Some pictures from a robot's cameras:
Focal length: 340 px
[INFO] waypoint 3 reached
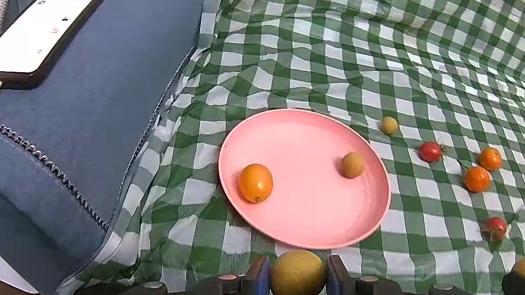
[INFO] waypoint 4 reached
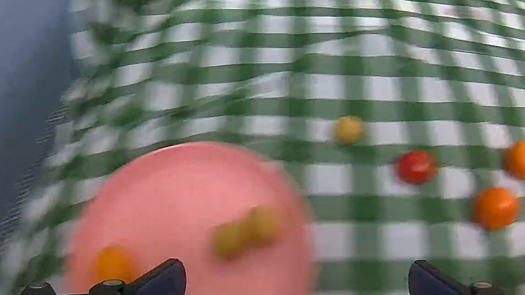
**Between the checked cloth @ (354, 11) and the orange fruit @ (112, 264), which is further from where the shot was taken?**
checked cloth

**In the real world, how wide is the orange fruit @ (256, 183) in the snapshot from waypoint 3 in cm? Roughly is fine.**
4

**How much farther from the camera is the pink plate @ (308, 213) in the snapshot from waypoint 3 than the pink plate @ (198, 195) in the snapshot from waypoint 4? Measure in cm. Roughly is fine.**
9

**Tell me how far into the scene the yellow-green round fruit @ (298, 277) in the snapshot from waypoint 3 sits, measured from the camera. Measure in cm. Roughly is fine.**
13

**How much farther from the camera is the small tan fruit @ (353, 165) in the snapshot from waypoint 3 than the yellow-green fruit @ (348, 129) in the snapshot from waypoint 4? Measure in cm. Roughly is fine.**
10

